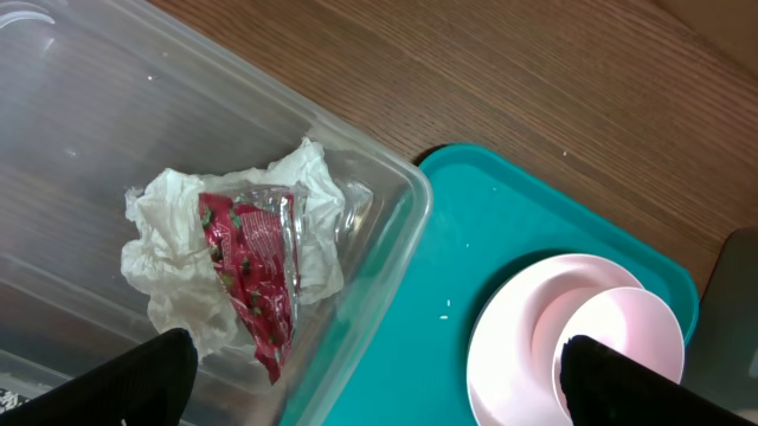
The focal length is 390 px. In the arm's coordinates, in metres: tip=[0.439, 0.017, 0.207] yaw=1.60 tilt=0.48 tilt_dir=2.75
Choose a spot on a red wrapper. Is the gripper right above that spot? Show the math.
Red wrapper: pixel (251, 220)
Going straight down, the gripper lands at: (326, 256)
Gap right in the picture ~ -0.048 m
Gap up in the picture ~ 0.025 m
Picture right, in the arm's axes = (cos(yaw), sin(yaw)) = (cos(1.60), sin(1.60)) = (-0.029, 1.000)
Picture up, in the arm's axes = (-sin(yaw), cos(yaw)) = (-1.000, -0.029)
Move = gap right * picture right + gap up * picture up = -0.048 * (-0.029, 1.000) + 0.025 * (-1.000, -0.029) = (-0.024, -0.049) m
Goal = tip + move = (0.439, 0.017) + (-0.024, -0.049) = (0.415, -0.032) m
Distance to move = sqrt((-0.024)**2 + (-0.049)**2) = 0.055 m
Lined up (within 0.02 m)? 0.055 >= 0.02, so no
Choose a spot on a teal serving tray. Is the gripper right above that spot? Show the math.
Teal serving tray: pixel (506, 223)
Going straight down, the gripper lands at: (326, 256)
Gap right in the picture ~ 0.155 m
Gap up in the picture ~ 0.020 m
Picture right, in the arm's axes = (cos(yaw), sin(yaw)) = (cos(1.60), sin(1.60)) = (-0.029, 1.000)
Picture up, in the arm's axes = (-sin(yaw), cos(yaw)) = (-1.000, -0.029)
Move = gap right * picture right + gap up * picture up = 0.155 * (-0.029, 1.000) + 0.020 * (-1.000, -0.029) = (-0.024, 0.154) m
Goal = tip + move = (0.439, 0.017) + (-0.024, 0.154) = (0.415, 0.171) m
Distance to move = sqrt((-0.024)**2 + 0.154**2) = 0.156 m
Lined up (within 0.02 m)? 0.156 >= 0.02, so no
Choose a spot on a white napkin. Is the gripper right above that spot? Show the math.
White napkin: pixel (167, 266)
Going straight down, the gripper lands at: (326, 256)
Gap right in the picture ~ -0.102 m
Gap up in the picture ~ -0.005 m
Picture right, in the arm's axes = (cos(yaw), sin(yaw)) = (cos(1.60), sin(1.60)) = (-0.029, 1.000)
Picture up, in the arm's axes = (-sin(yaw), cos(yaw)) = (-1.000, -0.029)
Move = gap right * picture right + gap up * picture up = -0.102 * (-0.029, 1.000) + (-0.005) * (-1.000, -0.029) = (0.008, -0.102) m
Goal = tip + move = (0.439, 0.017) + (0.008, -0.102) = (0.447, -0.085) m
Distance to move = sqrt(0.008**2 + (-0.102)**2) = 0.102 m
Lined up (within 0.02 m)? 0.102 >= 0.02, so no
